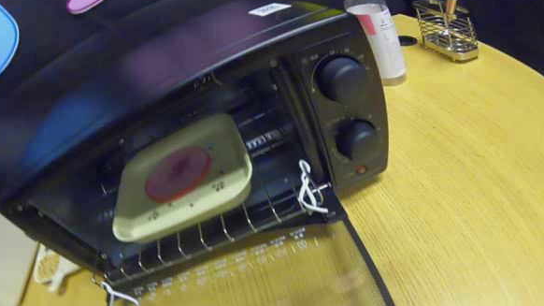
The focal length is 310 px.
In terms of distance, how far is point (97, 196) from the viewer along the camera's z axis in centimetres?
32.5

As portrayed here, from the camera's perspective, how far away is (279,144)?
334 millimetres

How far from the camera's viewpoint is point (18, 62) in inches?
19.08

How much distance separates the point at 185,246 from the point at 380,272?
0.17 meters

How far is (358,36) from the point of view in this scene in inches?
7.45

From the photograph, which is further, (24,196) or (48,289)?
(48,289)

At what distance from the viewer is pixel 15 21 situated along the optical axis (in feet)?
1.42

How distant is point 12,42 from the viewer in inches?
17.97

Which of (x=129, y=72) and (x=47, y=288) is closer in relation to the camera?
(x=129, y=72)

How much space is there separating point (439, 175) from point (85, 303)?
45.1 centimetres

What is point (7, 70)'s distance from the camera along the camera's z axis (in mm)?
479

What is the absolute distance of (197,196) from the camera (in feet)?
0.85

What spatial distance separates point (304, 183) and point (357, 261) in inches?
3.60

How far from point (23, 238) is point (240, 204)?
43.6 cm

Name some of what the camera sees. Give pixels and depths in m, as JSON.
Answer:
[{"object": "toaster oven", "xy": [218, 130], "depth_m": 0.330}, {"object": "door", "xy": [264, 285], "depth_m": 0.252}, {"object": "food tray", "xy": [182, 178], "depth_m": 0.289}]

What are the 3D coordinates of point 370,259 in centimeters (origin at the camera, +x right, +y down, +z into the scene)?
(9.1, 9.8, 24.4)

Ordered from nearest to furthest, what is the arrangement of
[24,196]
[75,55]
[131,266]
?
[24,196]
[131,266]
[75,55]

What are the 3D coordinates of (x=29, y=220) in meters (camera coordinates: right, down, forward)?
(-0.207, 0.060, 0.198)
